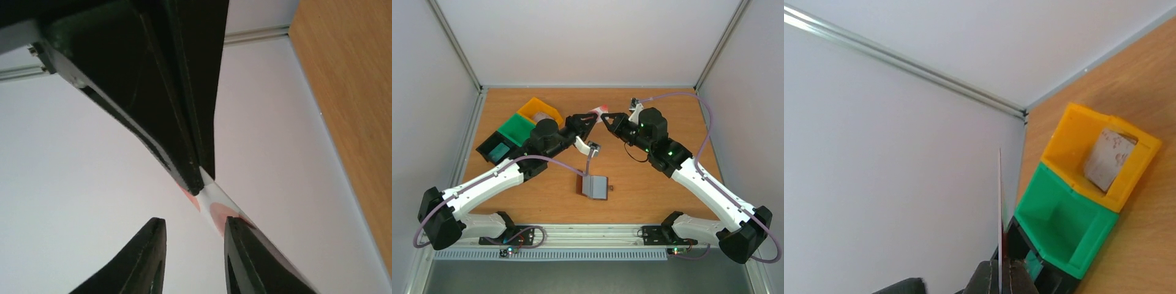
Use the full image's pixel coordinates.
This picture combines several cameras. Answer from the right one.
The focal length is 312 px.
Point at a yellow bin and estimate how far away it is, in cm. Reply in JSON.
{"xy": [1143, 150], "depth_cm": 43.4}
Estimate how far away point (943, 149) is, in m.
0.80
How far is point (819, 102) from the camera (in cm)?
67.7
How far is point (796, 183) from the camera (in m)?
0.62
